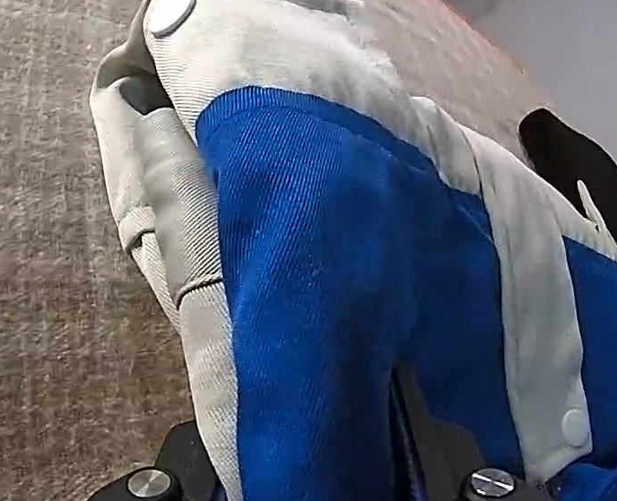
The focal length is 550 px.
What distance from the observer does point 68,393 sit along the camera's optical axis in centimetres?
14.9

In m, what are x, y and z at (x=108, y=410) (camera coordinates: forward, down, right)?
(0.154, 0.048, -0.060)

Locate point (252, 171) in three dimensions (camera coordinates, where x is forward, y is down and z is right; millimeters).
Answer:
(99, -14, -10)

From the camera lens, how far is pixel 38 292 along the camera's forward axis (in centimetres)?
15.6

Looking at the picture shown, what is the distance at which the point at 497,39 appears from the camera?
1322 mm

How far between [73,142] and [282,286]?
5.22 inches

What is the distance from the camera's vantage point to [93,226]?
0.585 feet

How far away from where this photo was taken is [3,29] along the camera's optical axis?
0.182 m

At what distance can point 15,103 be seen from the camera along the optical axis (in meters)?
0.176

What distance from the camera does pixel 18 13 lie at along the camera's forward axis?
190 mm

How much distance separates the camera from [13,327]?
5.74 inches

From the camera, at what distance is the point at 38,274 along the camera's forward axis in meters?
0.158

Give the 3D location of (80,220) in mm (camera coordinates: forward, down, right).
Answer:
(176, -10, -77)
